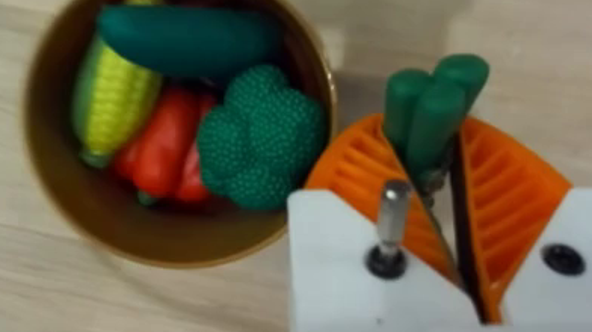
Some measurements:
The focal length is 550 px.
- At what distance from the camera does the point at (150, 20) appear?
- About 220 millimetres.
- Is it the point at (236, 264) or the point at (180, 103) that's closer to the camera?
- The point at (180, 103).
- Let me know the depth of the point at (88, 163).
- About 277 millimetres.
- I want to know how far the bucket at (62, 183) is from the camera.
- About 255 millimetres.
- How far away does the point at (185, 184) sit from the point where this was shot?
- About 283 millimetres.
